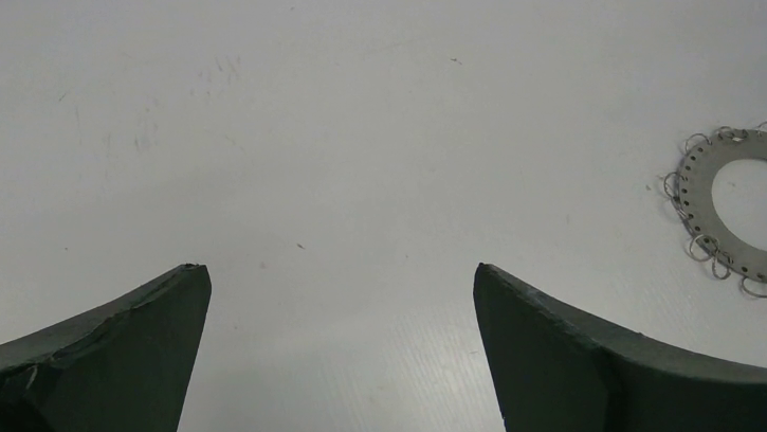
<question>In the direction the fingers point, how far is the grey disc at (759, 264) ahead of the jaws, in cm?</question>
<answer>12 cm.</answer>
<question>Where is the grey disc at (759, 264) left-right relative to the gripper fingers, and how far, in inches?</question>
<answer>Right: 13 in.</answer>
